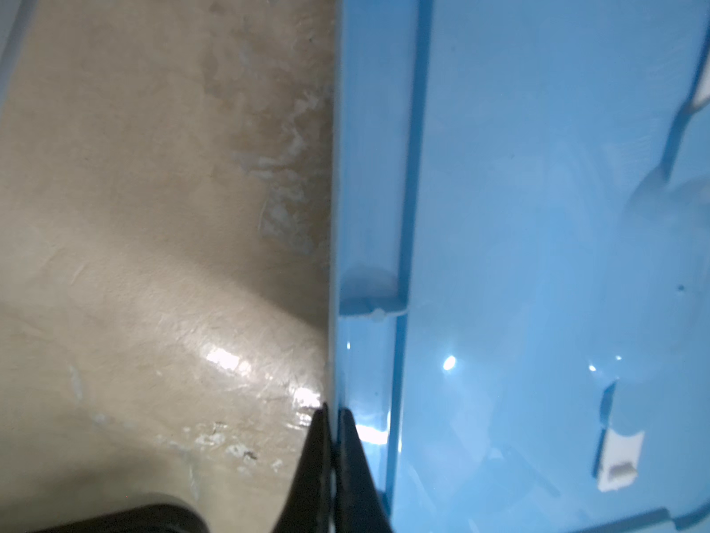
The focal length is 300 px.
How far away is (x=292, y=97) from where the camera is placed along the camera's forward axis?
0.097 meters

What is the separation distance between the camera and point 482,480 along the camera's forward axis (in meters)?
0.143

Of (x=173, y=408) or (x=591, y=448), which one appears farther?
(x=591, y=448)

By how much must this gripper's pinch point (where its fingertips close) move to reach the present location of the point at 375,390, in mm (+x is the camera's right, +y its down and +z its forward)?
(15, -2, 27)

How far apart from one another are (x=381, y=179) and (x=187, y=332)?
9.1 centimetres

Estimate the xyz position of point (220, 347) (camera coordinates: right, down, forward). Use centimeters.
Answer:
(-5.3, 3.0, 11.5)

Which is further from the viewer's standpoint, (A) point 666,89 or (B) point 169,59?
(A) point 666,89

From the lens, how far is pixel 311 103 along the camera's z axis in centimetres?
9.8

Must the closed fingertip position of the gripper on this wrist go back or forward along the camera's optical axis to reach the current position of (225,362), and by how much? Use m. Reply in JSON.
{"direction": "forward", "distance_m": 0.022}

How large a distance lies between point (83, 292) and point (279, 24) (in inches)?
4.39

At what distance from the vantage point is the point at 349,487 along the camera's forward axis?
0.066 meters

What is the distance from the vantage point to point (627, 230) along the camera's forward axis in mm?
121

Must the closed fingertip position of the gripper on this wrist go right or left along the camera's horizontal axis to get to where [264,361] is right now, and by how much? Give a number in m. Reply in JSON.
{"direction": "left", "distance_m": 0.030}

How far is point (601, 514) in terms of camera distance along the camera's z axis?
16.2 centimetres

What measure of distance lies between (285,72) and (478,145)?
6.8 centimetres

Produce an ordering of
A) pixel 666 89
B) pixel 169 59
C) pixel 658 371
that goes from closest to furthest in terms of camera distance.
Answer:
pixel 169 59 → pixel 666 89 → pixel 658 371

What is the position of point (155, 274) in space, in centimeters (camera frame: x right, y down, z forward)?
(-7.4, 0.3, 10.5)

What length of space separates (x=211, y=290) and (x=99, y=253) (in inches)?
1.59

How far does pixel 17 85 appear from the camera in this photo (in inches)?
3.34

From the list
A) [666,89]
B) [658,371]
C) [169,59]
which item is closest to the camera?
[169,59]

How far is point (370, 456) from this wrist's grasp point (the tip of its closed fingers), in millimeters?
44

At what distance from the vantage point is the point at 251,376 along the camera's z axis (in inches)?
4.73

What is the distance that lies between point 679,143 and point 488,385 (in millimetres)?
109

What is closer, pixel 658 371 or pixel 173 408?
pixel 173 408

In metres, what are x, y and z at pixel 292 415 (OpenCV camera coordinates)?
(-0.027, 0.059, 0.127)

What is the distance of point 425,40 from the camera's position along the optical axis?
0.307ft

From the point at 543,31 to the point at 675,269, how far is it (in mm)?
104
